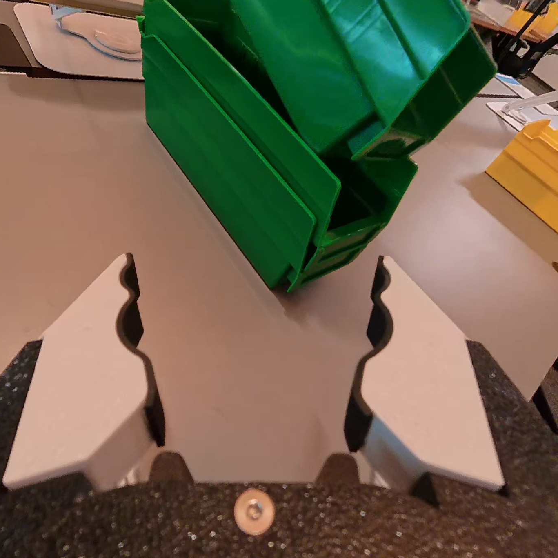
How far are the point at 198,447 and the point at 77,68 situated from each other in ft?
1.490

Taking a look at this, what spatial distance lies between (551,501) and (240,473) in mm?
196

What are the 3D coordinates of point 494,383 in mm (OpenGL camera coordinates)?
(49, -24, -79)

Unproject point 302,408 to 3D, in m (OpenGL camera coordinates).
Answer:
(0.016, -0.103, -0.259)

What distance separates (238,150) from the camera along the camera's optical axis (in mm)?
272

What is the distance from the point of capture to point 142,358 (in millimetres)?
79

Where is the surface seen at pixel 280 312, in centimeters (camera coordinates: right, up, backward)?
(-0.1, -3.2, -30.6)

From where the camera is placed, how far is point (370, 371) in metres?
0.079

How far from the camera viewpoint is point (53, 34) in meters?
0.415

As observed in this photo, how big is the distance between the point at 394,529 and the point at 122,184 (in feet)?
1.140

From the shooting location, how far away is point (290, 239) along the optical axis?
26.5 cm

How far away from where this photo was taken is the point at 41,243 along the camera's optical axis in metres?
0.250

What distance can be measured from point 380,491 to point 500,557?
0.70 inches

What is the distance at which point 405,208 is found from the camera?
0.511 metres

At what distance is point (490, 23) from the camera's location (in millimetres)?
3090

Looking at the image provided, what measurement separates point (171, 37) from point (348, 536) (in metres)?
0.367

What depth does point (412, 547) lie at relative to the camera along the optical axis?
0.047 m
